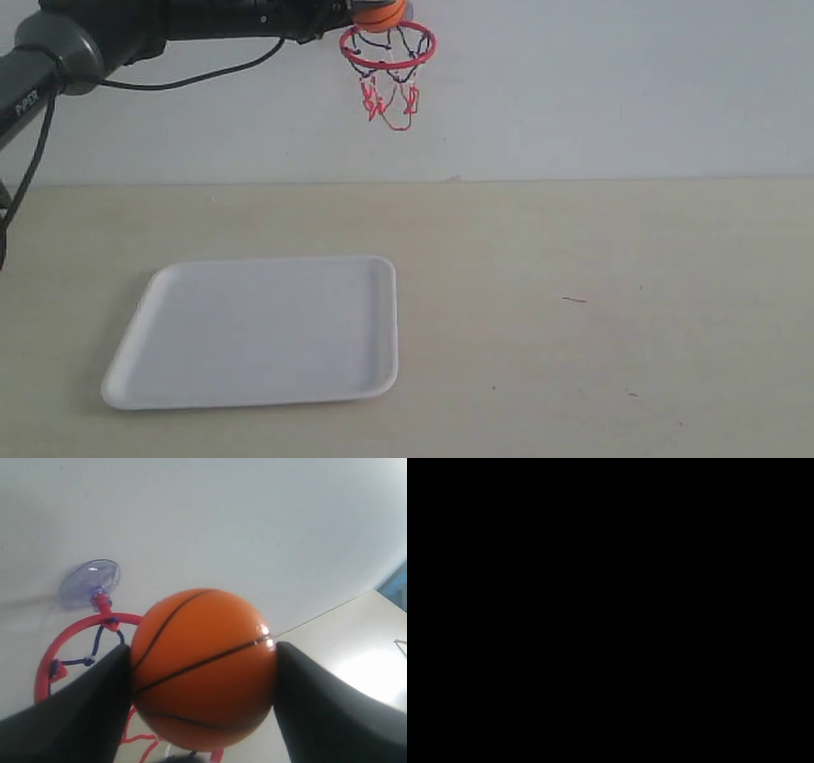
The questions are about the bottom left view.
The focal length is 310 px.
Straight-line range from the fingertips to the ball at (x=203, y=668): 2.1 centimetres.
